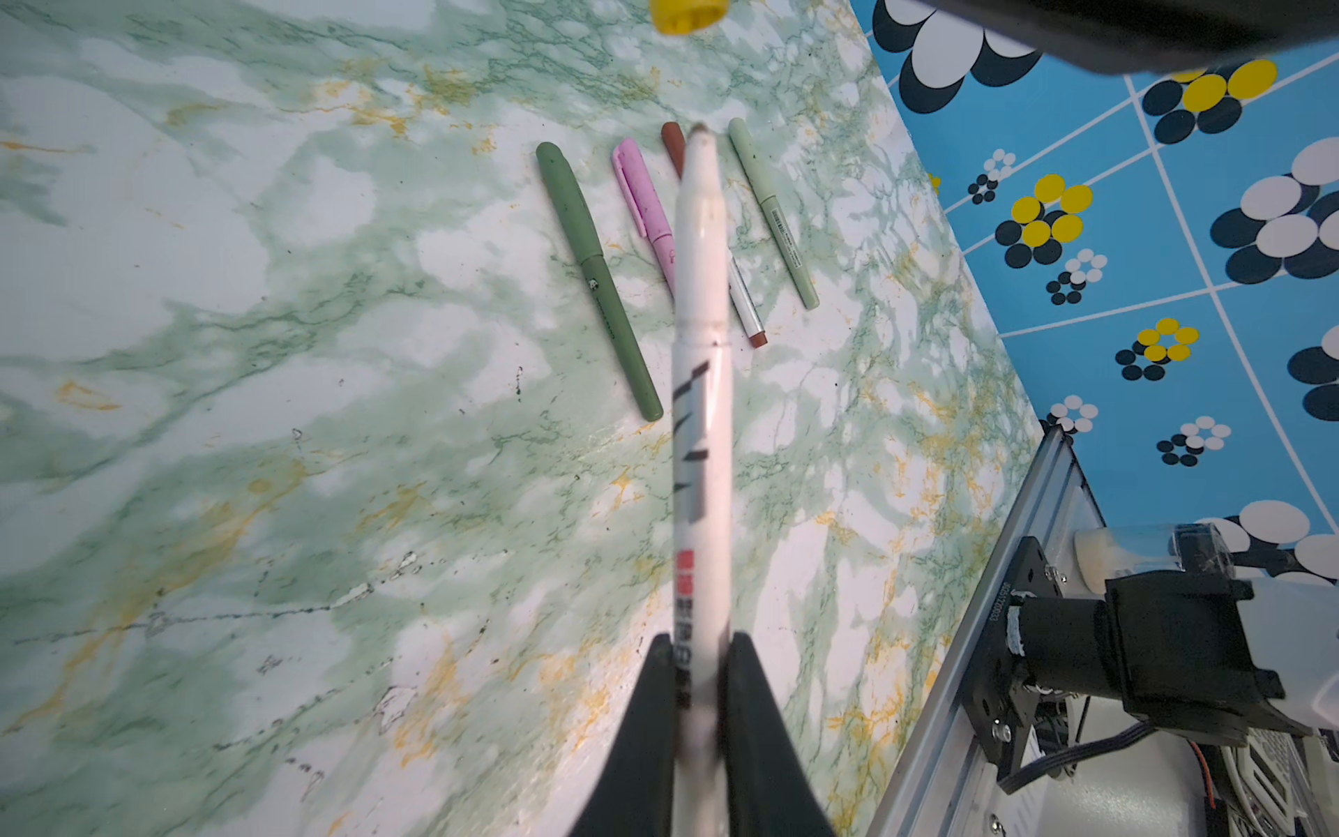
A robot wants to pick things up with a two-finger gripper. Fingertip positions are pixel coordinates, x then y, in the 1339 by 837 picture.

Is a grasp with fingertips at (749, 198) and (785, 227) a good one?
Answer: No

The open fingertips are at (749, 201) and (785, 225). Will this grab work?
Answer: No

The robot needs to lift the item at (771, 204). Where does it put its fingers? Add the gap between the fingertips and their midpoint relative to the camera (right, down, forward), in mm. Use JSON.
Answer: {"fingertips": [[754, 237], [794, 224]], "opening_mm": 50, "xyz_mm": [55, -106, 338]}

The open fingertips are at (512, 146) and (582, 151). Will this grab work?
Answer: No

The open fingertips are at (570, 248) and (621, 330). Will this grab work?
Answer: No

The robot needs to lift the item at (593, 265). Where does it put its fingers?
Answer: [[550, 271], [622, 269]]

